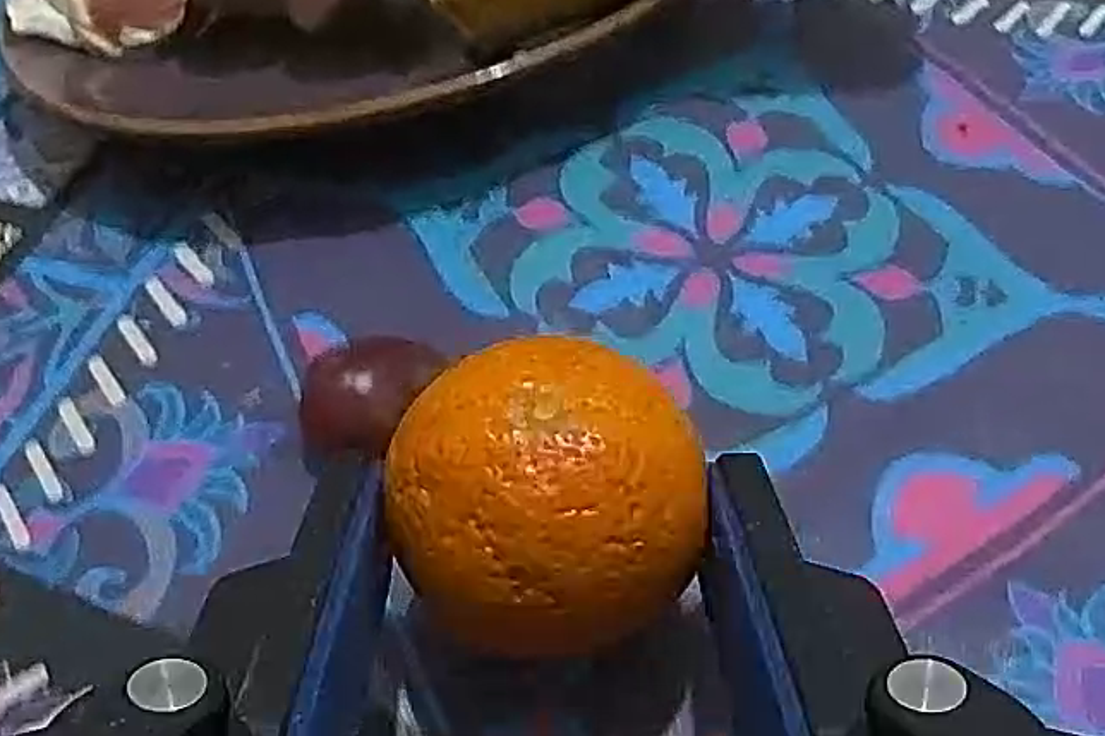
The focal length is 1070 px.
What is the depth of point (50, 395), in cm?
17.2
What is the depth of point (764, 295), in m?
0.172
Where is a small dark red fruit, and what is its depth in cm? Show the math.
Position in the image: (369, 395)
Edges: (316, 450), (397, 337)
Apparent size = √((397 - 316)² + (450 - 337)²) = 139 px
Real size ≈ 2.1 cm
Depth = focal length × real size / apparent size = 1070 × 2.1 / 139 = 16.2 cm
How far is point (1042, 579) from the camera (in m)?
0.127
